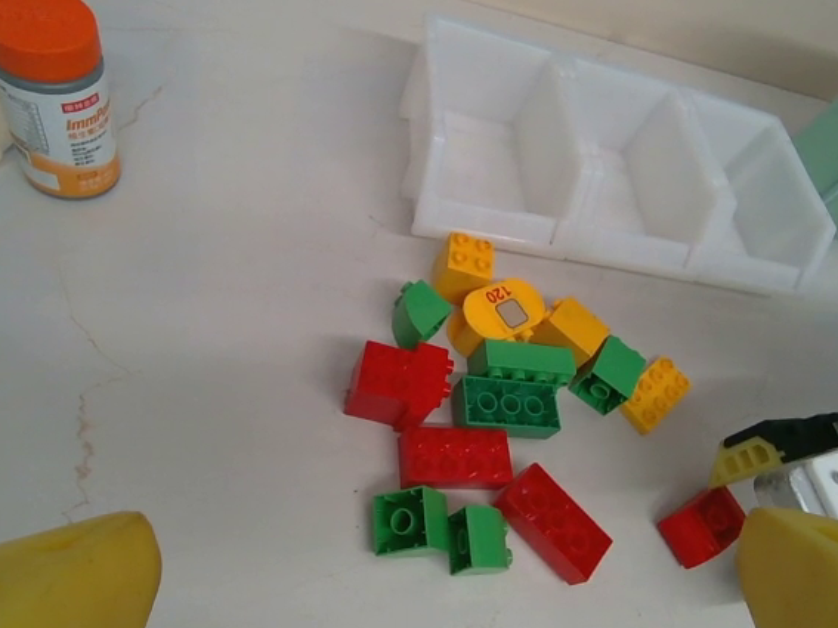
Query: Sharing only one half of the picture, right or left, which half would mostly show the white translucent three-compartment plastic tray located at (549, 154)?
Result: right
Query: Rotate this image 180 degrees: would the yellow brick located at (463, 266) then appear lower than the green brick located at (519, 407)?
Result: yes
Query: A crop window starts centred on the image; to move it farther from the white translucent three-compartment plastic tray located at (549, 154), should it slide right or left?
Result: left
